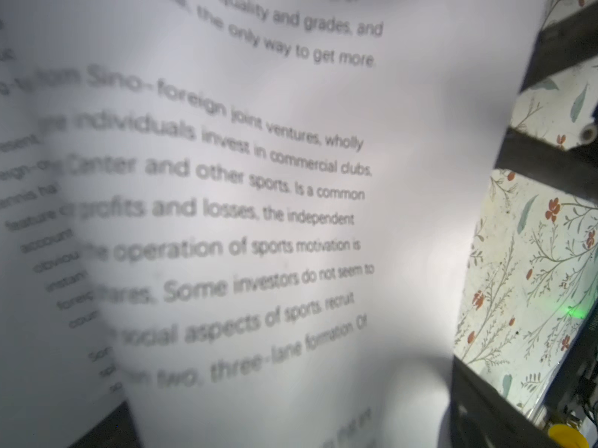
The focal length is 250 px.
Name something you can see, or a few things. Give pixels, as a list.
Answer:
- sheet (225,193)

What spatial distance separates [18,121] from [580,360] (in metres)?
0.40

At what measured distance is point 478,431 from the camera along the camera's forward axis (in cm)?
7.2

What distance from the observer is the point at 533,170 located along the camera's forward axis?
0.242 ft

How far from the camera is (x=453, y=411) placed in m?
0.08

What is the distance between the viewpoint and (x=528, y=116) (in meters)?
0.16

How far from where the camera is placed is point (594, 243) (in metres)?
0.22

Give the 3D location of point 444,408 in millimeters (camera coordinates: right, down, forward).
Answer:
(51, 61, 86)

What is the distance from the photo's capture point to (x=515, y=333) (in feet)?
0.61

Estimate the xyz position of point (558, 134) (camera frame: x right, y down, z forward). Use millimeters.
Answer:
(192, -62, 175)

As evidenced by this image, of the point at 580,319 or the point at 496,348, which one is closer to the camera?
the point at 496,348

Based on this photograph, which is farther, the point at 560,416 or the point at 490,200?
the point at 560,416

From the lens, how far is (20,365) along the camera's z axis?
0.08 meters

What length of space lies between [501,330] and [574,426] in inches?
6.27

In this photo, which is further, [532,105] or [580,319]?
[580,319]

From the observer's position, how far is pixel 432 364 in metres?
0.09

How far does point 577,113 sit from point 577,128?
0.034 feet
